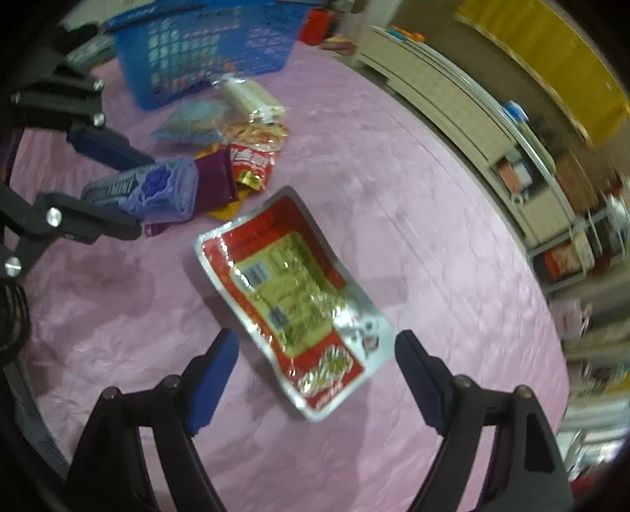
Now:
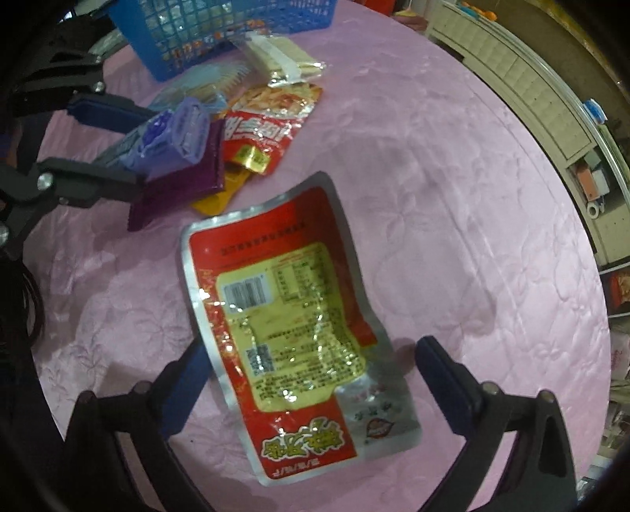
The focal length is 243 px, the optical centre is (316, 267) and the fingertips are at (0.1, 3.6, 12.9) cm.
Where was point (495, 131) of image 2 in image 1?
[412, 149]
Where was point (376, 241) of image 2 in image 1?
[338, 230]
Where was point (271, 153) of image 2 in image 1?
[260, 176]
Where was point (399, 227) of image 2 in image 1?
[351, 220]
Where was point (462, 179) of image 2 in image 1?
[389, 186]
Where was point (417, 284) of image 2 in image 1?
[370, 255]
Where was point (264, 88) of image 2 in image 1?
[246, 126]
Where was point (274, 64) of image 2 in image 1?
[252, 106]
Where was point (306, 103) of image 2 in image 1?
[278, 139]
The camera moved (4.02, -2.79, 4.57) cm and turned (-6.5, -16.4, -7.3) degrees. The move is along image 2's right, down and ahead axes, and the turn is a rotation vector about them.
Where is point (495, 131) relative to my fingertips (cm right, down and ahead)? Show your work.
Match in image 1: (412, 149)
Lens distortion: too large to triangulate
Depth by eye ~ 13.6 cm
Right of the camera ~ 15.0 cm
Down from the camera ~ -11.3 cm
Offset = (right, down, depth) - fingertips = (15.0, -11.3, 13.6) - (0.1, 3.6, 12.9) = (14.9, -14.9, 0.7) cm
Would closing now pinch that exact spot? no
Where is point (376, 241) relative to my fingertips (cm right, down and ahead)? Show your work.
Match in image 1: (338, 230)
Lens distortion: small
With the camera's turn undone = (338, 230) rotated by (6.5, 16.4, 7.3) degrees = (421, 205)
Shift in x = 421 - 376 = 45 px
Pixels from centre = 421 - 316 = 105 px
Depth = (focal length * move right - pixels from centre * move ahead) / shift = (243 * 4.02 - 105 * 4.57) / 45 = (976.86 - 479.85) / 45 = 497.01 / 45 = 11.0 cm
Right of the camera = (x - centre x) * depth / focal length = (376 - 316) * 11.0 / 243 = 2.7 cm
Down from the camera = (y - centre y) * depth / focal length = (241 - 267) * 11.0 / 243 = -1.2 cm
Offset = (right, down, depth) - fingertips = (2.7, -1.2, 11.0) - (0.1, 3.6, 12.9) = (2.6, -4.8, -1.9) cm
Would closing now pinch that exact spot? no
